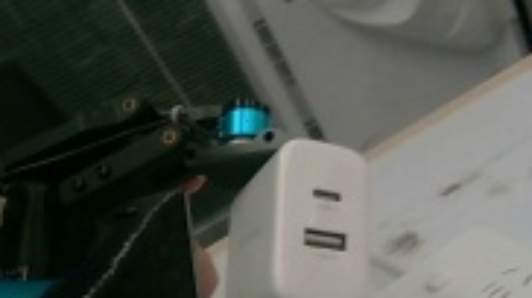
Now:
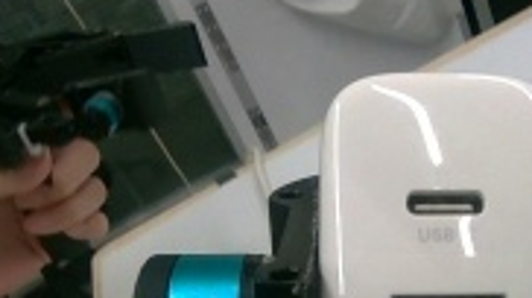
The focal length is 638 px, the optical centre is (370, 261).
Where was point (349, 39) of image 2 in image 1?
[403, 49]
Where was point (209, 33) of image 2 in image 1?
[266, 48]
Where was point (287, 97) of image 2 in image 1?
[343, 108]
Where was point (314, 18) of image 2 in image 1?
[368, 30]
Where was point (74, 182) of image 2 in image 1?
hidden
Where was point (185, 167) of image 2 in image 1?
hidden
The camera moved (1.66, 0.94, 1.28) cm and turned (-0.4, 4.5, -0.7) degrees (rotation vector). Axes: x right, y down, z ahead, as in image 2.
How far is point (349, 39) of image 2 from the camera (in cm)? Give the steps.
Match in image 1: (403, 49)
Lens distortion: small
With the camera's turn undone = (403, 49) rotated by (0.4, -4.5, 0.7) degrees = (355, 44)
Shift in x = 355 - 349 = 6 px, too small to triangulate
Depth by eye: about 186.5 cm
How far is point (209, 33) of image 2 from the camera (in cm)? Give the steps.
Match in image 1: (266, 48)
Lens distortion: small
With the camera's turn undone = (266, 48) rotated by (0.4, -4.5, 0.7) degrees = (216, 38)
Shift in x = 216 - 209 = 7 px, too small to triangulate
Depth by eye: about 173.7 cm
